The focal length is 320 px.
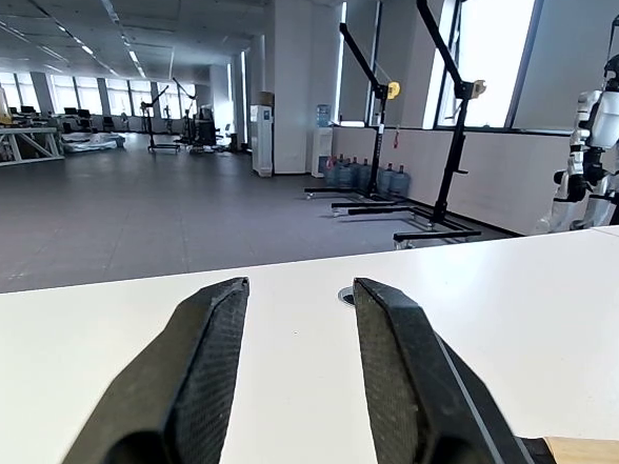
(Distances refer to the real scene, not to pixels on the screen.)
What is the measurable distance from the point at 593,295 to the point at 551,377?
9.28 inches

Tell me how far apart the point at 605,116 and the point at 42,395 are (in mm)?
2344

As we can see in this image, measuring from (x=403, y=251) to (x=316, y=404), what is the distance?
0.35m

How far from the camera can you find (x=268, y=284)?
15.99 inches

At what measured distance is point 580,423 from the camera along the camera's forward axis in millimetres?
229

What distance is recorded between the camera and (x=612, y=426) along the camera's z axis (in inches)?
8.91

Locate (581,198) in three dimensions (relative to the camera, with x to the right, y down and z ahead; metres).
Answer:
(1.468, -0.179, 1.753)

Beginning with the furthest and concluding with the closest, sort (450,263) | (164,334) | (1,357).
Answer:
1. (450,263)
2. (1,357)
3. (164,334)

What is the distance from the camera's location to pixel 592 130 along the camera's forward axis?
1.72 metres

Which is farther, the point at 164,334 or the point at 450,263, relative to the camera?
the point at 450,263

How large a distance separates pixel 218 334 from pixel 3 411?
0.26m

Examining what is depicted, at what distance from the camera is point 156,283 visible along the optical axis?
0.39 meters

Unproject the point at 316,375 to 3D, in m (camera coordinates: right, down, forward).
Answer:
(0.006, 0.122, 0.263)

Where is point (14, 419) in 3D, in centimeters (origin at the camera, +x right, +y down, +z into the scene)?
(-20.5, 13.0, 20.8)

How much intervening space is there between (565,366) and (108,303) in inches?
18.40

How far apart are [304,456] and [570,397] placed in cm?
22.8

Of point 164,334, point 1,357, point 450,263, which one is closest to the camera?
point 164,334

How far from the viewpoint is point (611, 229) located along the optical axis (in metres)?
0.73

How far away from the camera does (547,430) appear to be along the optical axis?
0.723 feet

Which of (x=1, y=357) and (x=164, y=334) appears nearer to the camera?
(x=164, y=334)

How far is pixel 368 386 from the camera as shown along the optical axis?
0.08 m

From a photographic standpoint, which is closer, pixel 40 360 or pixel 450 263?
pixel 40 360

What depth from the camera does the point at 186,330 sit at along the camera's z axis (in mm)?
65
